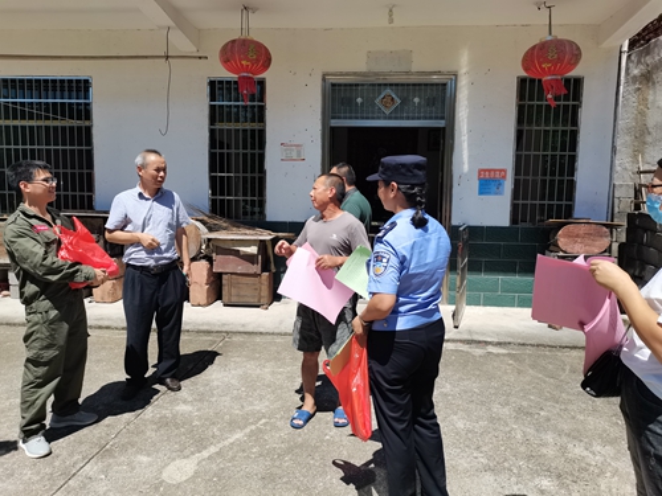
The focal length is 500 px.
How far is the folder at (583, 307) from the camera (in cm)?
169.0
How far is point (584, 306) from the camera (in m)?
1.615
